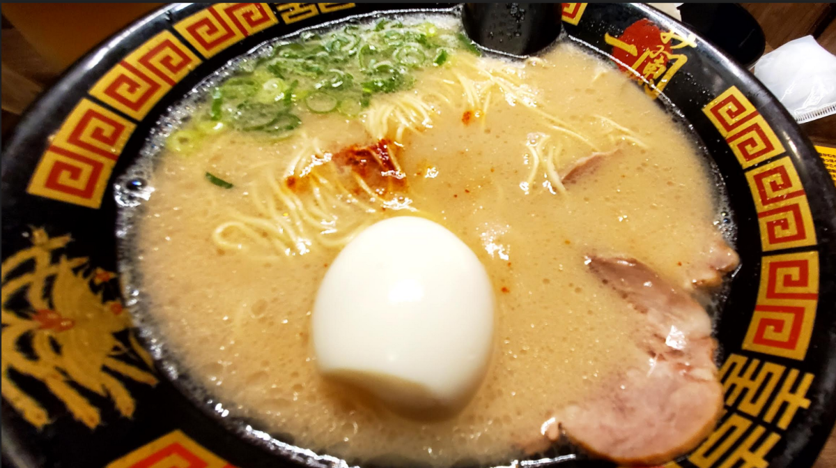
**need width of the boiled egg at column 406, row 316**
4.7 cm.

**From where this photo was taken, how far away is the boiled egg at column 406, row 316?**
14.1 cm.

